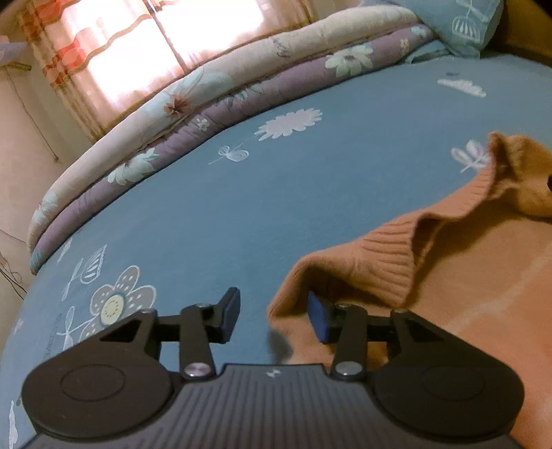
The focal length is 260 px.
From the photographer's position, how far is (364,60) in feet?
1.925

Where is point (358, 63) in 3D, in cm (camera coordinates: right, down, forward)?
(24.5, -48.5, 58.9)

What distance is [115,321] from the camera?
28.8 centimetres

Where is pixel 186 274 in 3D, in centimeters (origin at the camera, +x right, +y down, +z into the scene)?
(-10.5, 5.0, 29.7)

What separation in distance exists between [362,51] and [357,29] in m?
0.083

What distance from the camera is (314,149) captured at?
0.383 m

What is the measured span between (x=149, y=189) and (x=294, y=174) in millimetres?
428

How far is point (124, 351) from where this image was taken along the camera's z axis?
0.061 meters

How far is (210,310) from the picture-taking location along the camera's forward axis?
10.8cm

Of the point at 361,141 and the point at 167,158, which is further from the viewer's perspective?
the point at 167,158

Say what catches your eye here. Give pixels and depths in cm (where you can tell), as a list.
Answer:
- rolled floral quilt [179, 114]: 63.5 cm
- blue pillow [459, 24]
- curtained window [137, 45]
- blue flowered bed sheet [276, 193]: 33.8 cm
- orange knit sweater [448, 276]: 15.3 cm

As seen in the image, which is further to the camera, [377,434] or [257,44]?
[257,44]

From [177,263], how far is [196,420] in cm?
29.8

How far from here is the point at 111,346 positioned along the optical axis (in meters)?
0.062

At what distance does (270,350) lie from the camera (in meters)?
0.188

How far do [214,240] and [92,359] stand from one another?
269 mm

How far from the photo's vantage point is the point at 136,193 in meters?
0.624

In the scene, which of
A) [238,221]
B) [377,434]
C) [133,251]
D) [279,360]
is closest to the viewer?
[377,434]
